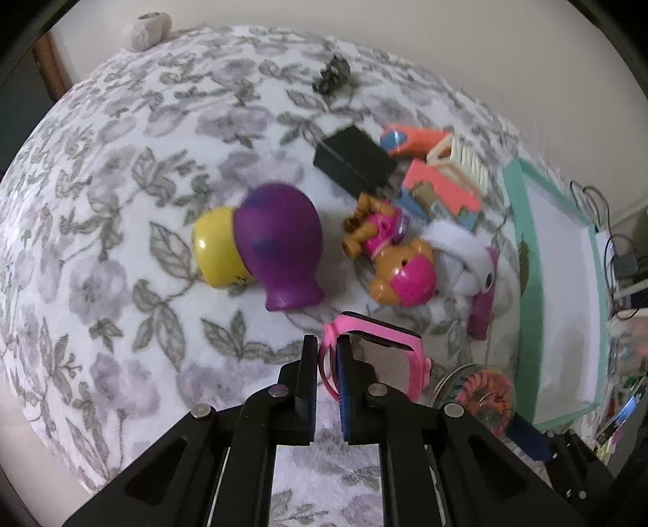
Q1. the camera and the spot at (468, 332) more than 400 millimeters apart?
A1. no

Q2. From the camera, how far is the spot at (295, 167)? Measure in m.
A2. about 0.180 meters

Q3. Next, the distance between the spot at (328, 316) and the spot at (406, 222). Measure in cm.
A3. about 7.7 centimeters

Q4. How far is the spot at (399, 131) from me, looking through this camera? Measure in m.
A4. about 0.164 meters

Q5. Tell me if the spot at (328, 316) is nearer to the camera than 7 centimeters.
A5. no

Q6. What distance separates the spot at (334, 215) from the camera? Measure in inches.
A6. about 6.8 inches

